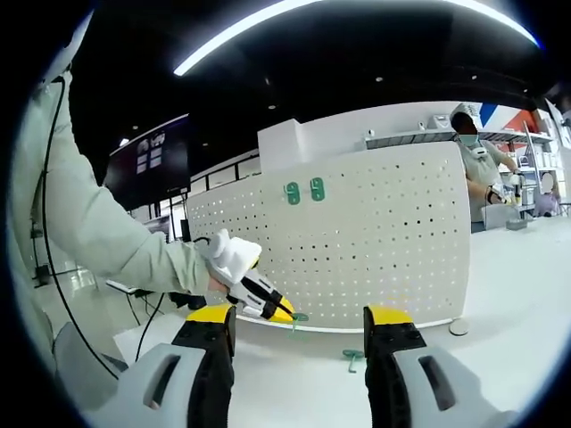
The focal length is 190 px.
Point 316,331 farther than point 187,251 by?
Answer: 11 cm
What's the range from the camera to point 272,104?
Answer: 248 cm
Need the farther of point 199,202 and point 346,376 from the camera.
Answer: Point 199,202
Please give distance of the pegboard located at 374,231 from point 316,331.
Answer: 26 cm
the pegboard located at 374,231 vs point 304,276, which is further away
Answer: Point 304,276
